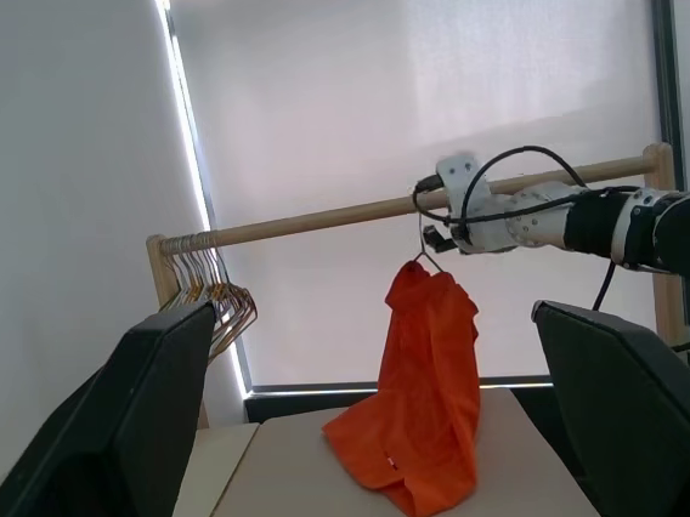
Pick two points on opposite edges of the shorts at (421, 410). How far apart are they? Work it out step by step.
Actual size: about 26.9 cm
Edges: (382, 493), (472, 302)
Size in pixels = sqrt((472 - 382)^2 + (493 - 302)^2) = 211 px
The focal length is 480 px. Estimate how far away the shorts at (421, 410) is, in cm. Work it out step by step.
Distance = focal length * actual size / size in pixels = 480 * 26.9 / 211 = 61.2 cm
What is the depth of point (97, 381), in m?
0.069
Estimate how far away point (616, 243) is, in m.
0.390
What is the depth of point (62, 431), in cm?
6.3
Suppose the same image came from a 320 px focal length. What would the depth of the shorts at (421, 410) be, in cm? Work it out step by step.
Distance = focal length * actual size / size in pixels = 320 * 26.9 / 211 = 40.8 cm
